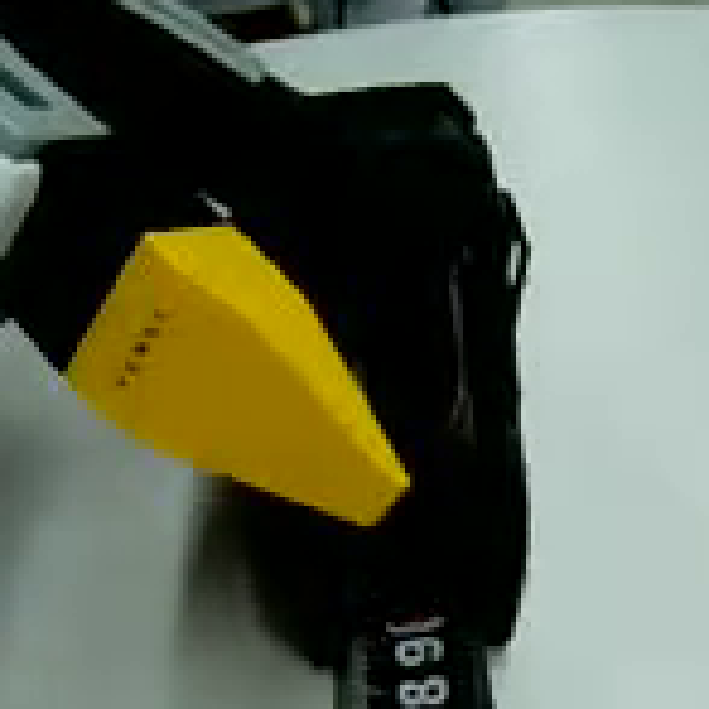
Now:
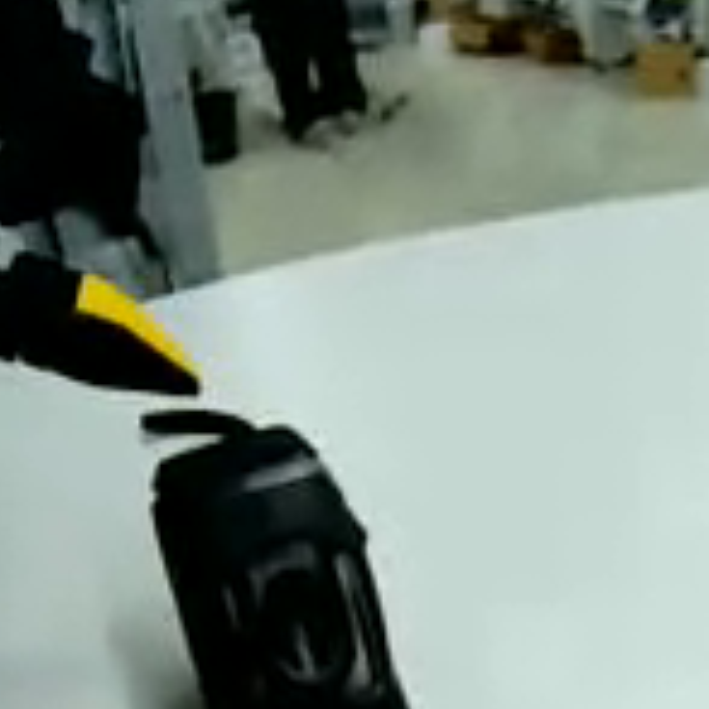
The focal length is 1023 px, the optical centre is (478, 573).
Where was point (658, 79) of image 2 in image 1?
out of view
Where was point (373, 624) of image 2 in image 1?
[494, 369]
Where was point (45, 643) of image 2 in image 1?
hidden
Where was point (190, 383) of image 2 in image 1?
moved
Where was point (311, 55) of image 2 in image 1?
out of view
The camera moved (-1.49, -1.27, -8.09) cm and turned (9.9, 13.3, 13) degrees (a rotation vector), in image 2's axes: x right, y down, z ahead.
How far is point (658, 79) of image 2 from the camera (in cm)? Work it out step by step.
Same point in image 1: out of view, so can't triangulate
Estimated depth ≈ 349.1 cm
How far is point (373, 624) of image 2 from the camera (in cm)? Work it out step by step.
Same point in image 1: (494, 369)
Lens distortion: small
Corrected for the turn = (494, 369) rotated by (-9.9, -13.3, -13) degrees = (229, 573)
Disparity in x = 229 − 373 = -144 px
Pixels from centre = 229 − 478 = -249 px
Depth = (focal length × move right − pixels from centre × move ahead) / disparity = (1023 × (-1.49) − (-249) × (-8.09)) / (-144) = (-1524.27 − 2014.41) / (-144) = -3538.68 / (-144) = 24.6 cm
